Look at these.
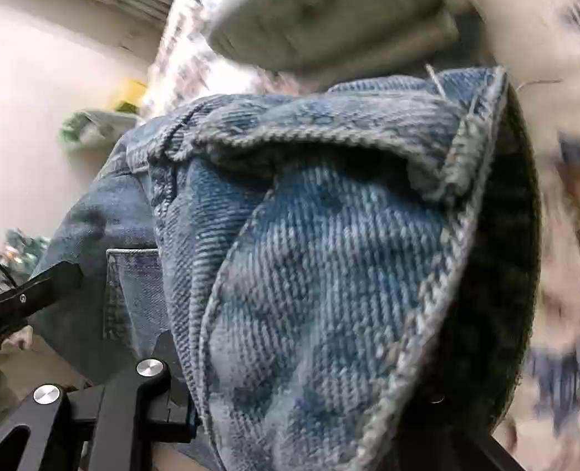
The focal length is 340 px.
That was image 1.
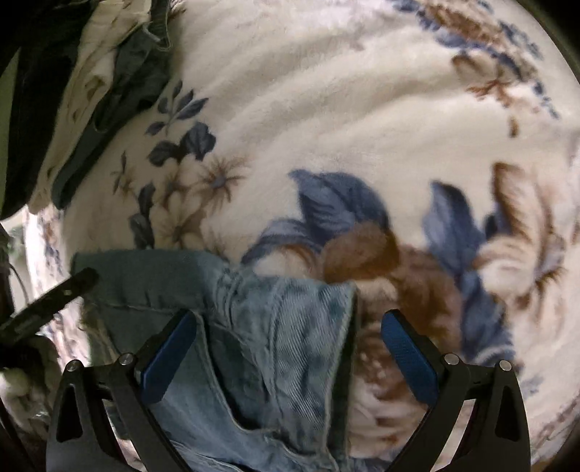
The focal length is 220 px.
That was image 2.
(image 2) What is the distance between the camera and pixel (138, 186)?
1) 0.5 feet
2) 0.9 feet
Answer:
1
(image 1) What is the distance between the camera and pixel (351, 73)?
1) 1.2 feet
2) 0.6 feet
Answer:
1
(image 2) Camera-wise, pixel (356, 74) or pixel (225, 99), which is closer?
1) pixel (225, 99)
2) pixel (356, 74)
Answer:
2
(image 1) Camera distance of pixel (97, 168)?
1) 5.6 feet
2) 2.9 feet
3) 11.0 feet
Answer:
1
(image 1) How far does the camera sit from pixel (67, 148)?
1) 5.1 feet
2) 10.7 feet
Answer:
1
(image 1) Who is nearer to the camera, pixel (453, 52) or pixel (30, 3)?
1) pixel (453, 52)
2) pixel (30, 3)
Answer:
1
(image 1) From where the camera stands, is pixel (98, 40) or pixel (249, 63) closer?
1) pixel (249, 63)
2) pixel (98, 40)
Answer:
1
